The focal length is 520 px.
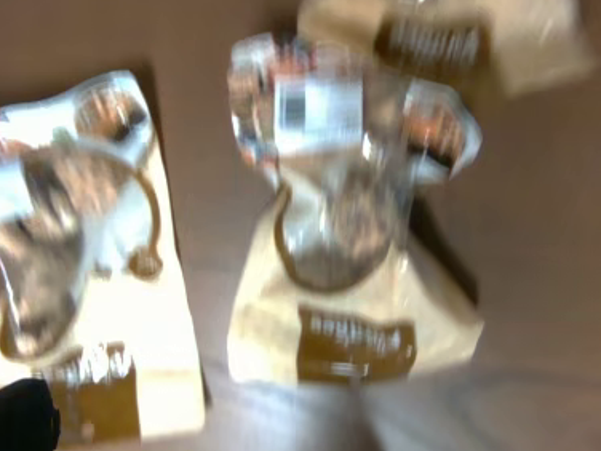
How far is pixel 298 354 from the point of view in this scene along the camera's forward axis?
312 mm

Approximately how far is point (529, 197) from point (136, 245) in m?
0.249

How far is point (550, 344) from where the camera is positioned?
12.76 inches

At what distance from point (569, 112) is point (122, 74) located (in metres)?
0.276

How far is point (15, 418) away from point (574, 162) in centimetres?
31.5

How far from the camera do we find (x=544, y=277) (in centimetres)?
31.9

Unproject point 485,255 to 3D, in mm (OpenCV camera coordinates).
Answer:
(114, 18, 321)

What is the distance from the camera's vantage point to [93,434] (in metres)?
0.342

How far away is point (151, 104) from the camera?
0.333 metres

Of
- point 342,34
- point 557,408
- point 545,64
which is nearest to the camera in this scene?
point 342,34

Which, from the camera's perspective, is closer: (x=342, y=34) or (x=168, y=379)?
(x=342, y=34)

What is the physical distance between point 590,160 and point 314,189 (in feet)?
0.546

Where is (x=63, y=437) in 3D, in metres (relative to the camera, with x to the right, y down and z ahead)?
(-0.157, 0.140, 0.339)

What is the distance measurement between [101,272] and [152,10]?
17.1cm

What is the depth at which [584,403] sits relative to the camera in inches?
12.86

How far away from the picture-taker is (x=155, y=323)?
1.140 feet

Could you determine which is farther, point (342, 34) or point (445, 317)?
point (445, 317)

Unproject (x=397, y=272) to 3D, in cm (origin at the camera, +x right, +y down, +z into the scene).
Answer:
(5.5, 2.7, 29.7)

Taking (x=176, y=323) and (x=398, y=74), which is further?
(x=176, y=323)

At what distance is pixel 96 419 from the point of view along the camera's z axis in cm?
34.4

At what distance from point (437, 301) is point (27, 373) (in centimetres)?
26.0

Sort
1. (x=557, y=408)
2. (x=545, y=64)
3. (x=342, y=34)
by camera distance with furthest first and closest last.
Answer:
(x=557, y=408) → (x=545, y=64) → (x=342, y=34)

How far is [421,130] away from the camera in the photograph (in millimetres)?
293
